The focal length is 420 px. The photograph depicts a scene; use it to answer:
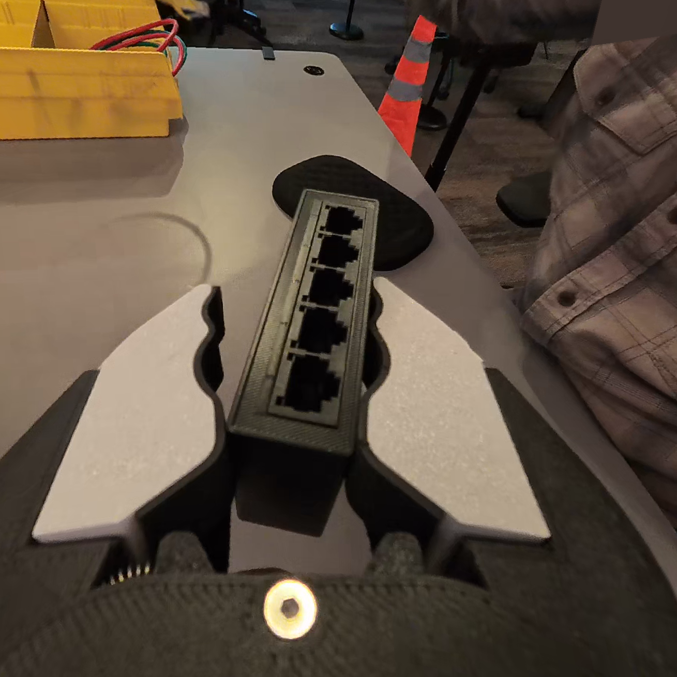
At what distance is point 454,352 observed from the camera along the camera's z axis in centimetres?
10.0

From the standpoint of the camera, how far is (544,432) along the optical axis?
0.08m

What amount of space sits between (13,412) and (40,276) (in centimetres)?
13.1

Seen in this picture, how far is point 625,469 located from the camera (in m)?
0.36

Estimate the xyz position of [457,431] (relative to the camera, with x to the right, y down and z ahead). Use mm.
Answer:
(21, 17, 80)

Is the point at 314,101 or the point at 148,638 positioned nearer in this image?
the point at 148,638

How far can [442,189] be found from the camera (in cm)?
193.2

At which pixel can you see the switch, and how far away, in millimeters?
[312, 318], 94 millimeters

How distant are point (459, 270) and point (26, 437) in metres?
0.45

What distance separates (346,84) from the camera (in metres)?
0.68

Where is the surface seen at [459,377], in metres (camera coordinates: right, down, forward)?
(0.025, 0.008, 0.093)

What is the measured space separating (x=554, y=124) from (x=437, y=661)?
2.97m

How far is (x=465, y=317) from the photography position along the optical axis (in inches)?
16.74

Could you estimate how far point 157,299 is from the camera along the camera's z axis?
0.36 meters

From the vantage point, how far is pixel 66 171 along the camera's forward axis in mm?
424

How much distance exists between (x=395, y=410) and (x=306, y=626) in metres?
0.04
